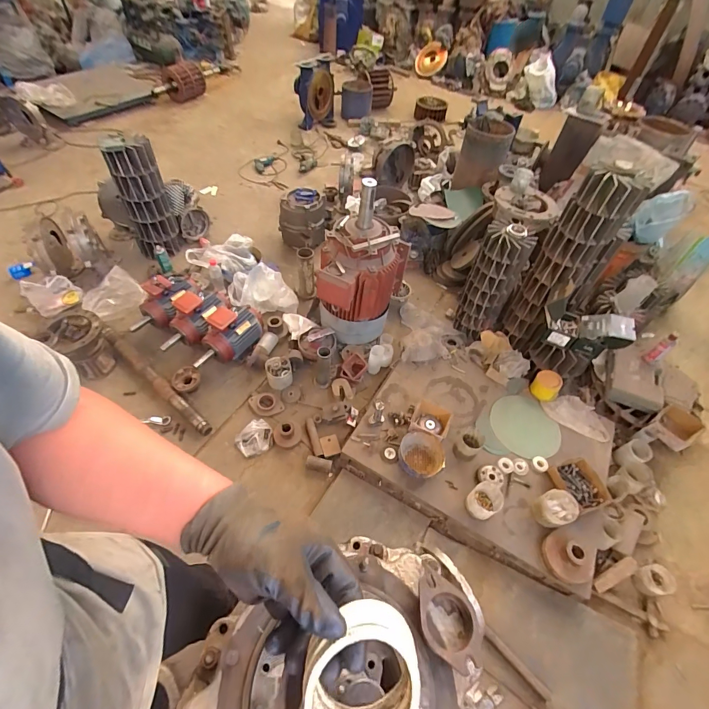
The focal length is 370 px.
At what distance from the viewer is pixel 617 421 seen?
168.9 cm

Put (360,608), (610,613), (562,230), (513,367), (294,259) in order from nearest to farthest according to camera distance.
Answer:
(360,608) → (610,613) → (562,230) → (513,367) → (294,259)

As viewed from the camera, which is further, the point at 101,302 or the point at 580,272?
the point at 101,302

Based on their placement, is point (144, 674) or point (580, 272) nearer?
point (144, 674)

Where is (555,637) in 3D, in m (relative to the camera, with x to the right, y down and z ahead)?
(0.640, 0.902, 1.174)

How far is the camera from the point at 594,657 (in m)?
1.140

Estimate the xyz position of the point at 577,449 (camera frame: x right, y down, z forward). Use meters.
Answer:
(0.904, 0.385, 1.493)

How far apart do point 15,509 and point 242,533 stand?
0.167 m

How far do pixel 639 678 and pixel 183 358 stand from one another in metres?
2.070

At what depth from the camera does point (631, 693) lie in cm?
109.8

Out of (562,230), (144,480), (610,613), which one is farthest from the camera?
(562,230)

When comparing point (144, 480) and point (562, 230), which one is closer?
point (144, 480)

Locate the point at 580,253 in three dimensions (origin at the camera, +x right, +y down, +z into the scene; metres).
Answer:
(0.913, -0.409, 1.490)

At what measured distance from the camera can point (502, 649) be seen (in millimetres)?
1119

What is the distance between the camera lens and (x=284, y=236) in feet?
7.212

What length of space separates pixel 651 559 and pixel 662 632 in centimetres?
23.3

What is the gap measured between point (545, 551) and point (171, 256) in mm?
2160

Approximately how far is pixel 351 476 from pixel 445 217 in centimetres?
164.0

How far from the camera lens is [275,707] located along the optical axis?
0.498 meters

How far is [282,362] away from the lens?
1627 millimetres

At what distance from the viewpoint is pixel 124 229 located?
211.4 cm

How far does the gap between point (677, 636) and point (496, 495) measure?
72.6 centimetres

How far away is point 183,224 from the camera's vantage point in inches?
85.00
